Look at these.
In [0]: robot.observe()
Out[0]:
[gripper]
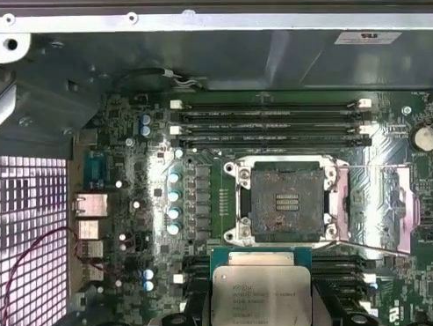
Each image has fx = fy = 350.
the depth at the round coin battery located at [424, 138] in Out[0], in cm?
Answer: Approx. 27.0 centimetres.
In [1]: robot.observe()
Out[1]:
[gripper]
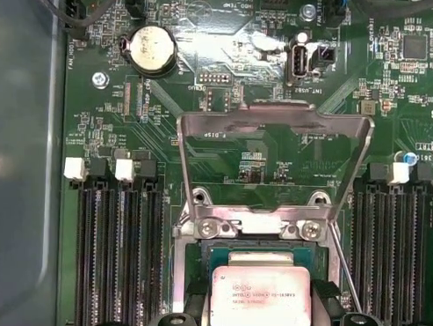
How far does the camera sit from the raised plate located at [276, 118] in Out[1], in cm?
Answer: Approx. 16.0 centimetres.
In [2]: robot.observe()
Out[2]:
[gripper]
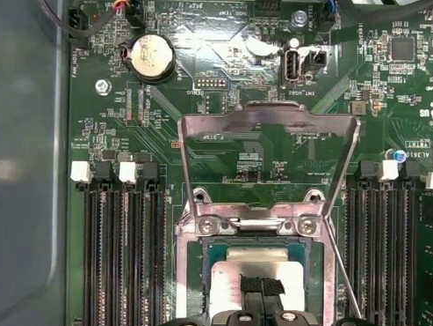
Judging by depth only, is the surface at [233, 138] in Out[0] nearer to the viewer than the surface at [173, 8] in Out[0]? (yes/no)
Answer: No.
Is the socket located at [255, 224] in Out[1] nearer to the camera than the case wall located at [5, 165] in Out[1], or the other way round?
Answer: The case wall.
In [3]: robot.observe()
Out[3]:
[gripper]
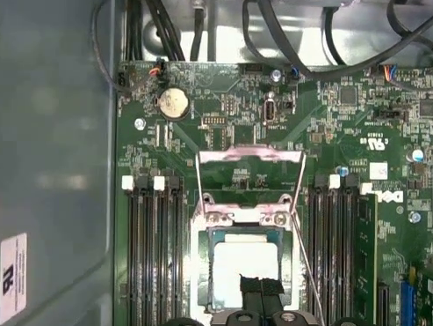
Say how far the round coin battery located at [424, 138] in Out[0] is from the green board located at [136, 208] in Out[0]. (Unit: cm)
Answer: Approx. 24.3 centimetres.
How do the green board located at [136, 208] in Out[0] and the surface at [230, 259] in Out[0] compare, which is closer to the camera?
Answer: The surface at [230, 259] in Out[0].
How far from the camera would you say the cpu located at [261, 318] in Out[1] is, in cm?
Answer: Approx. 15.0 centimetres.
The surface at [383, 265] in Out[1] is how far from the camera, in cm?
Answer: Approx. 15.6 centimetres.
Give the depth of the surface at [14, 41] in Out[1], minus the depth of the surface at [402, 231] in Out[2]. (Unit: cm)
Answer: -3.2 centimetres.
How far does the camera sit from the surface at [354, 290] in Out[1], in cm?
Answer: Approx. 15.6 centimetres.
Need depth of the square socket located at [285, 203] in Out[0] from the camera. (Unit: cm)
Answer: Approx. 28.1 centimetres.
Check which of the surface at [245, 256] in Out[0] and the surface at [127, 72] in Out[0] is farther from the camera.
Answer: The surface at [127, 72] in Out[0].
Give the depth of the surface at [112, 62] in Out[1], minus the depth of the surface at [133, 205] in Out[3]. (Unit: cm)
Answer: -7.9 centimetres.
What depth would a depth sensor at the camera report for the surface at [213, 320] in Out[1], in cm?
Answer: Approx. 15.2 centimetres.
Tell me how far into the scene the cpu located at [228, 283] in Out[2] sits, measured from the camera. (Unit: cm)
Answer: Approx. 16.0 centimetres.
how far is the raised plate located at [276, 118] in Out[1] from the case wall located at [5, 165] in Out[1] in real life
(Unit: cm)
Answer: Approx. 11.0 centimetres.
